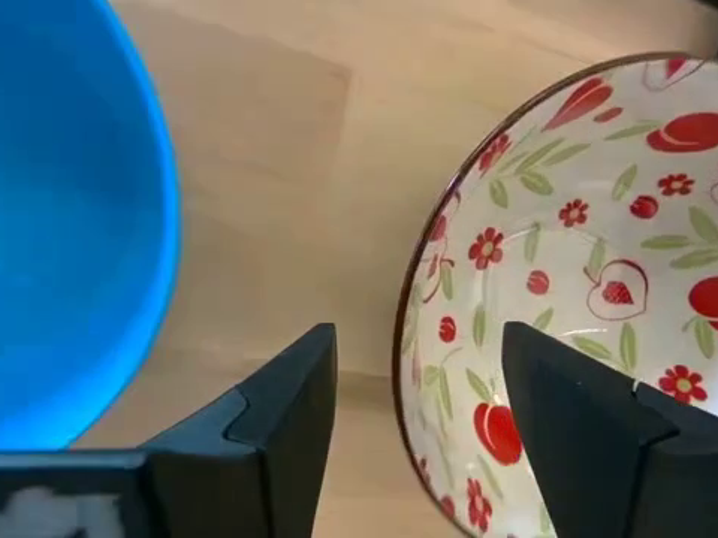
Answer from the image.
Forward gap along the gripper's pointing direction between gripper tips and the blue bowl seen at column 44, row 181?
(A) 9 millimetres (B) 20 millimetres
B

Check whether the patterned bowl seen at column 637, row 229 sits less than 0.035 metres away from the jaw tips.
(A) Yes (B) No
B

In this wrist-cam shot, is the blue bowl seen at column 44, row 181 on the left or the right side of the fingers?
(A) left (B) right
A

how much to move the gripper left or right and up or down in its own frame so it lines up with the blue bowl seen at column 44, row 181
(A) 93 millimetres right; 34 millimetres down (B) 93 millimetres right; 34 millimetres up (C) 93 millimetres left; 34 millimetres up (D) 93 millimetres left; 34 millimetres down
C

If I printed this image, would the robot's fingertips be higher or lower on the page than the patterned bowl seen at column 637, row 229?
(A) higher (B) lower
B

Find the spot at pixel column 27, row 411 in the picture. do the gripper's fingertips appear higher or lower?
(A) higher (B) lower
A

